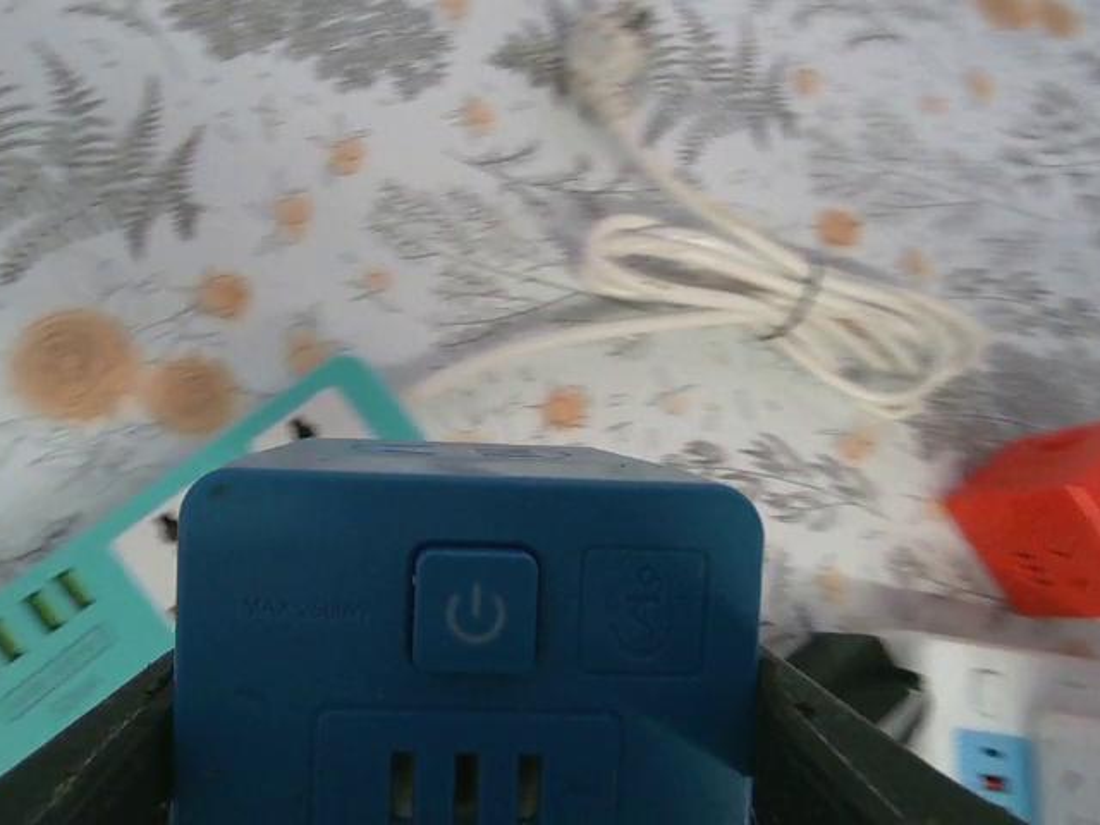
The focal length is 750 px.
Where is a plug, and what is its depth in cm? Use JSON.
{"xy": [468, 609], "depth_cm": 7.1}
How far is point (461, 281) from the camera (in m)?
0.30
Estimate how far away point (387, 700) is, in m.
0.07
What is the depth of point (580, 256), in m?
0.32
